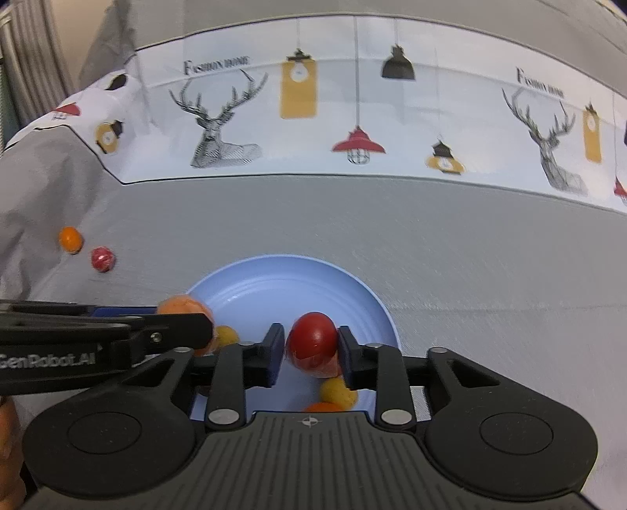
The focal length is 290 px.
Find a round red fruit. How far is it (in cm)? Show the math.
Location: (312, 340)
Edges: (311, 312), (311, 369)
Size in pixels = 369 - 312 = 57 px
Actual size ≈ 2.8 cm
Distance from the camera = focal length × actual size / size in pixels = 290 × 2.8 / 57 = 14.2 cm
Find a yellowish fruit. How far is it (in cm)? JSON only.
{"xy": [334, 392], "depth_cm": 19.1}
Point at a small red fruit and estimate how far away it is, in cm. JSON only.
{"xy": [103, 259], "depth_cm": 29.3}
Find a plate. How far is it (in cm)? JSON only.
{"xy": [249, 294], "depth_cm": 27.0}
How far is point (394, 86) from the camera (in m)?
0.40
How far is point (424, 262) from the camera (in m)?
0.29
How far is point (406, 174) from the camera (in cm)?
39.0
